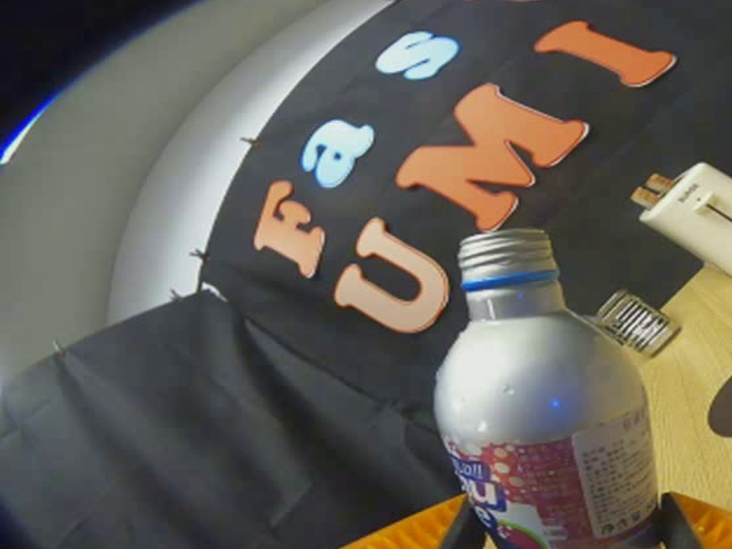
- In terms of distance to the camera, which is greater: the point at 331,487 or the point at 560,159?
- The point at 331,487.
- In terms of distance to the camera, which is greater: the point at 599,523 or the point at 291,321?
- The point at 291,321.
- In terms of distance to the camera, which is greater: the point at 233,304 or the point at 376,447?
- The point at 233,304.
